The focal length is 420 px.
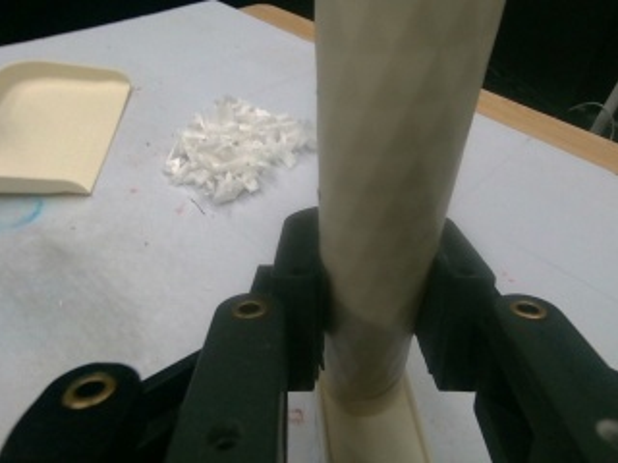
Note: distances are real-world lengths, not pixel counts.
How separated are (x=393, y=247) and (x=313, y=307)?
0.061 feet

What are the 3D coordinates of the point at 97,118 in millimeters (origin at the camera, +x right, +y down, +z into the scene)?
(-190, -102, 388)

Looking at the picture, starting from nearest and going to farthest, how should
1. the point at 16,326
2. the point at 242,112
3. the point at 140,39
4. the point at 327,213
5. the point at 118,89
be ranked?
1. the point at 327,213
2. the point at 16,326
3. the point at 242,112
4. the point at 118,89
5. the point at 140,39

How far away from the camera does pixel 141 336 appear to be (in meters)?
0.234

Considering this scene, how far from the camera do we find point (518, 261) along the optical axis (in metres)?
0.280

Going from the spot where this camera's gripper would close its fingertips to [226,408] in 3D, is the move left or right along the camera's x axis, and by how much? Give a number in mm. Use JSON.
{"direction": "left", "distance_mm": 25}

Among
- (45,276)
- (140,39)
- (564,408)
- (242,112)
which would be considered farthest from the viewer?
(140,39)

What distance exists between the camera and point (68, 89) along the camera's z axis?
414 millimetres

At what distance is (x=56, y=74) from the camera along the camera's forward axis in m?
0.412

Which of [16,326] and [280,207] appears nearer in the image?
[16,326]

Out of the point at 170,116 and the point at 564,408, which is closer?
the point at 564,408

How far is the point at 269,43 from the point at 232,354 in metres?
0.543

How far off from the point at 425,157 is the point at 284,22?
25.85 inches

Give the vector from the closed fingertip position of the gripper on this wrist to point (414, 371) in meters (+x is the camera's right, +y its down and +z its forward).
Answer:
(0.042, 0.068, 0.110)

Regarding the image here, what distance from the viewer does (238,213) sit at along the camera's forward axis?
0.307m

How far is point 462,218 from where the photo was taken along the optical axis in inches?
12.17

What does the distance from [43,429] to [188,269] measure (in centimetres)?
22.1

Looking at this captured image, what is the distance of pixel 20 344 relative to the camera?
22.9 cm

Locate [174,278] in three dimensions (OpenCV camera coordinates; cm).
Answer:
(-8.2, 2.9, 26.3)

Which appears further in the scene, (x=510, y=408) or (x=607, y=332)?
(x=607, y=332)

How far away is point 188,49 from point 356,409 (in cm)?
50.4

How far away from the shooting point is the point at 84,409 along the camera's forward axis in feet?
0.181

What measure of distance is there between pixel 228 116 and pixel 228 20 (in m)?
0.298

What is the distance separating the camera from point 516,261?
0.917 feet

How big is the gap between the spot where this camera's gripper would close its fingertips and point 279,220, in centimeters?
19.4

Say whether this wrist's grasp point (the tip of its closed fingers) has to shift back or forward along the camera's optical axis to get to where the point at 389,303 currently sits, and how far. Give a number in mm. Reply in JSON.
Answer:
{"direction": "back", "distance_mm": 28}

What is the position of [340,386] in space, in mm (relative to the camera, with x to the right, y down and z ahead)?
(9, 43, 116)
